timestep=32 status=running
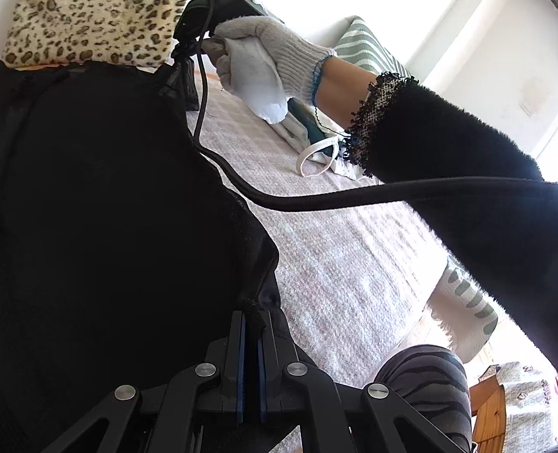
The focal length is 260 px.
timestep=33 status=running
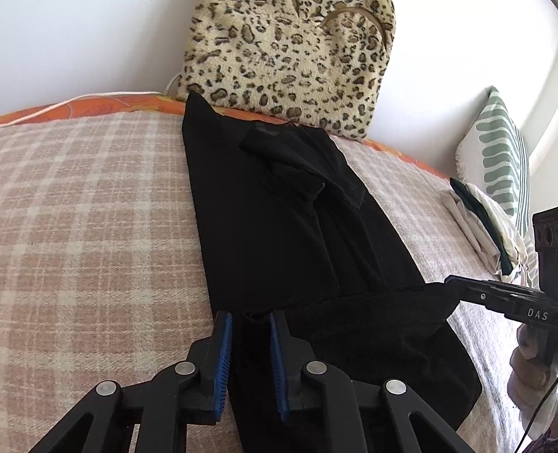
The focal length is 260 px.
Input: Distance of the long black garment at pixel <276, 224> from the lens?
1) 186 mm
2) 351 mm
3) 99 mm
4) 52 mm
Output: 1
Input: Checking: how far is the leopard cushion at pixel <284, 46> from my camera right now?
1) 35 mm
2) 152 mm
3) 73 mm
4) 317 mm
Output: 4
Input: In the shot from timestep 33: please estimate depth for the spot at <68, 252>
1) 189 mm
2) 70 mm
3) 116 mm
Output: 3
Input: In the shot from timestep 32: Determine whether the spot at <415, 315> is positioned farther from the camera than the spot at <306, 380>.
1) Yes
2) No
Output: 1
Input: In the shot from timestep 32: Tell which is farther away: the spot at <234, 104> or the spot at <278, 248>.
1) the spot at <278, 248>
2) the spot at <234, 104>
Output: 2
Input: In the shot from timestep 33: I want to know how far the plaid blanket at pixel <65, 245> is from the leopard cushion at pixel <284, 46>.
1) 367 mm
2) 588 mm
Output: 1
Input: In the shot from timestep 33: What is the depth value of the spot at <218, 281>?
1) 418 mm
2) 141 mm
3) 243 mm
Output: 2
